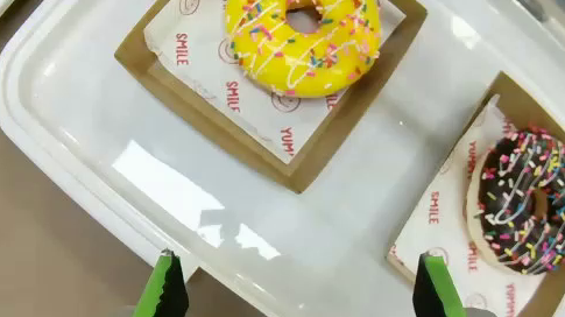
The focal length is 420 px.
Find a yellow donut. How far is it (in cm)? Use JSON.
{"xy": [305, 65], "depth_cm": 22.5}
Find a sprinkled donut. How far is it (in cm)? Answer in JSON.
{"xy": [525, 192], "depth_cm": 22.3}
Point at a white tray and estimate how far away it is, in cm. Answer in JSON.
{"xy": [303, 256], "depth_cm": 24.1}
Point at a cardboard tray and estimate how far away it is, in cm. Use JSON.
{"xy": [134, 56], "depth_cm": 23.0}
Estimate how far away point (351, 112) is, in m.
0.240
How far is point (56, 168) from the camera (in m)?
0.215
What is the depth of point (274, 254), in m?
0.240
